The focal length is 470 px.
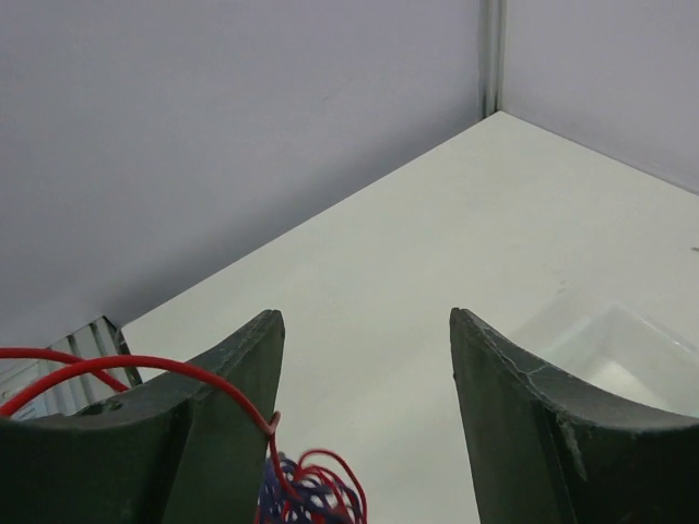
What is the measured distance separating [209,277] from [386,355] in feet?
0.931

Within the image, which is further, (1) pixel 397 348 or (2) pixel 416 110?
(2) pixel 416 110

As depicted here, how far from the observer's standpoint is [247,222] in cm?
70.7

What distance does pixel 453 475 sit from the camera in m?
0.420

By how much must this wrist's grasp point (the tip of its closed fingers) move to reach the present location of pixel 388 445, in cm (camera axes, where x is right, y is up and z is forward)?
(3.3, -15.9, 30.2)

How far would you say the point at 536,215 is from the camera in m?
0.629

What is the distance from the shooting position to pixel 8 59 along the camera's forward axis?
459 millimetres

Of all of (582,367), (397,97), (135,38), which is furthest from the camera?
(397,97)

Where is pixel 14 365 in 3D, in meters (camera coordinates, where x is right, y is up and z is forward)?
(-0.423, -0.131, 0.611)

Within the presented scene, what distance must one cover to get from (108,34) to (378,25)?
343mm

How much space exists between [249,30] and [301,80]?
0.095 meters

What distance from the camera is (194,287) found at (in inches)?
25.68

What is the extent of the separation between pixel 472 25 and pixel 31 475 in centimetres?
83.6

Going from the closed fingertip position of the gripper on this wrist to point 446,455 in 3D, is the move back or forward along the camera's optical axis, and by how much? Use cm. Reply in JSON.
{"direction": "forward", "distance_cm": 28.4}

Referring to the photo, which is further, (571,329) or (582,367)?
(582,367)

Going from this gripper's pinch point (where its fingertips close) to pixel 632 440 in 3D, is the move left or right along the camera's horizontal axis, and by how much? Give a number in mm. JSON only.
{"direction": "right", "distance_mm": 23}

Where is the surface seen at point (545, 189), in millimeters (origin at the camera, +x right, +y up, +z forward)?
(281, 104, 663)

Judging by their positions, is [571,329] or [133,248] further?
[133,248]

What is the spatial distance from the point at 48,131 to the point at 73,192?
74 millimetres

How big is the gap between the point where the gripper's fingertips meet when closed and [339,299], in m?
0.442

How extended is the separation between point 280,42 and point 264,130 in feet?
0.372

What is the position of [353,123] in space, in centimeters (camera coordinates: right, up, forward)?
(0.7, 21.0, 72.0)

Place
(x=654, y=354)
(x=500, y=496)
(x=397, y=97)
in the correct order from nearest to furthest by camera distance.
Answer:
1. (x=500, y=496)
2. (x=654, y=354)
3. (x=397, y=97)

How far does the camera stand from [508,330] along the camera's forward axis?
515mm

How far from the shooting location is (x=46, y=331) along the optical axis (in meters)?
0.621

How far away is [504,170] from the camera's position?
708 mm

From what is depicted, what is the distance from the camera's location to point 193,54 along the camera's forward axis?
0.545 m
